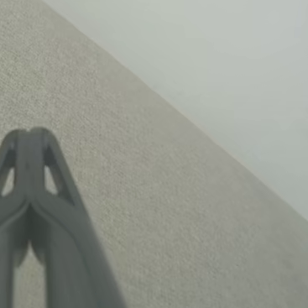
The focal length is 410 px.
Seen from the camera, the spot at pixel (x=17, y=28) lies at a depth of 33.5 cm.
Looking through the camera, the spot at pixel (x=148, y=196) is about 33.9 cm away.
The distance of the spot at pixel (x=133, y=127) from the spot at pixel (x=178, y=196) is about 7.3 cm.
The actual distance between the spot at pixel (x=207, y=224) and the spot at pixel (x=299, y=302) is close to 13.7 cm.
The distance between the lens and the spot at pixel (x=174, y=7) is 63.8 cm.
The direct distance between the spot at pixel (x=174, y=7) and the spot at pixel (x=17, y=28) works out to 35.8 cm.
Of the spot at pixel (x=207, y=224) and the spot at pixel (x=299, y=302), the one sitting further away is the spot at pixel (x=299, y=302).
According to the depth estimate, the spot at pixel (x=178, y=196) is 38.1 cm from the camera.
